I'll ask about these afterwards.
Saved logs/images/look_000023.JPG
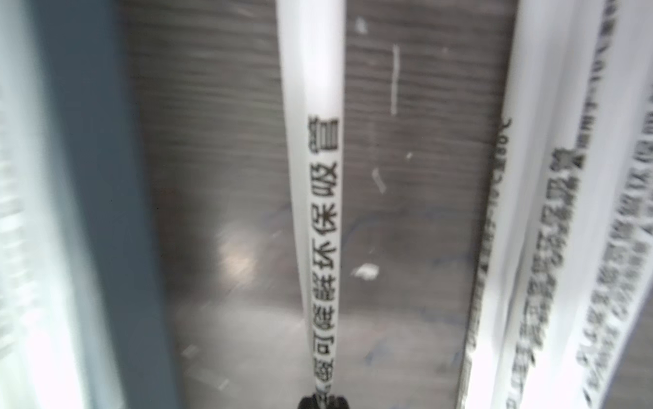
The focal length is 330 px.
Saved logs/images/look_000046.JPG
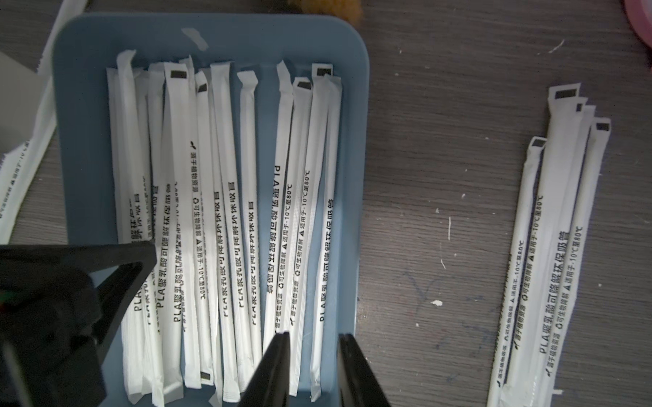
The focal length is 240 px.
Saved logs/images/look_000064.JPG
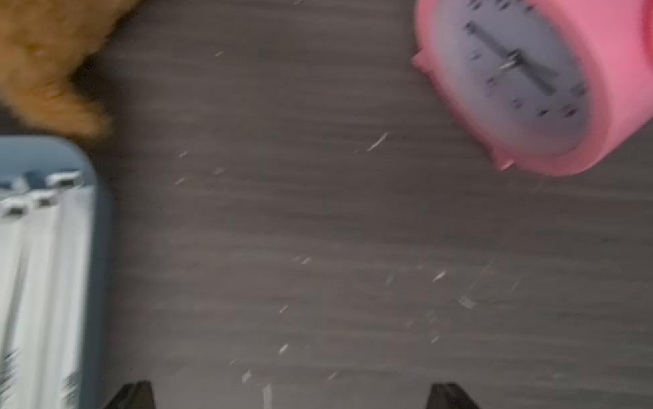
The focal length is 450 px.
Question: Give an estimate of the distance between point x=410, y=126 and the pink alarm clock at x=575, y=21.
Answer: 0.106 m

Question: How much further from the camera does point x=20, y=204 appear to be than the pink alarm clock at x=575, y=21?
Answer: 0.079 m

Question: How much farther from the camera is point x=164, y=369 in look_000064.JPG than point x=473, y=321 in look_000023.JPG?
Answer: 0.118 m

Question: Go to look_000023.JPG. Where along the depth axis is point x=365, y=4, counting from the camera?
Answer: 0.084 m

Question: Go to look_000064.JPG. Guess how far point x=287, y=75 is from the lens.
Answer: 0.248 m

